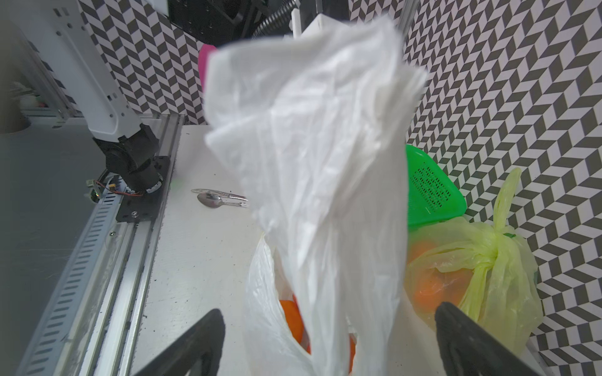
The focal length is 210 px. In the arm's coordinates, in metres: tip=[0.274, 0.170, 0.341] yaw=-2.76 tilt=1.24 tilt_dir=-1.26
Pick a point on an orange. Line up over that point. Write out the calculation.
Orange: at (436, 286)
Spot straight below the gripper: below the picture
Error right in the picture: about 0.273 m
Error up in the picture: about 0.132 m
Picture right, in the arm's axes = (cos(yaw), sin(yaw)) = (cos(-2.76), sin(-2.76)) = (-0.928, -0.372)
Picture up, in the arm's axes = (-sin(yaw), cos(yaw)) = (0.372, -0.928)
Move = error right * picture right + error up * picture up = 0.273 * (-0.928, -0.372) + 0.132 * (0.372, -0.928) = (-0.204, -0.224) m
Target = tip + move = (0.274, 0.170) + (-0.204, -0.224) = (0.070, -0.054) m
Distance to move = sqrt((-0.204)^2 + (-0.224)^2) = 0.303 m
Lined up already (within 0.02 m)? 0.303 >= 0.02, so no
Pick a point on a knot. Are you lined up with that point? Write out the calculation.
Knot: at (492, 255)
Spot straight below the gripper: below the picture
Error right in the picture: about 0.316 m
Error up in the picture: about 0.145 m
Picture right, in the arm's axes = (cos(yaw), sin(yaw)) = (cos(-2.76), sin(-2.76)) = (-0.928, -0.372)
Picture up, in the arm's axes = (-sin(yaw), cos(yaw)) = (0.372, -0.928)
Move = error right * picture right + error up * picture up = 0.316 * (-0.928, -0.372) + 0.145 * (0.372, -0.928) = (-0.239, -0.252) m
Target = tip + move = (0.274, 0.170) + (-0.239, -0.252) = (0.035, -0.082) m
Distance to move = sqrt((-0.239)^2 + (-0.252)^2) = 0.347 m
Lined up (within 0.02 m)? 0.347 >= 0.02, so no
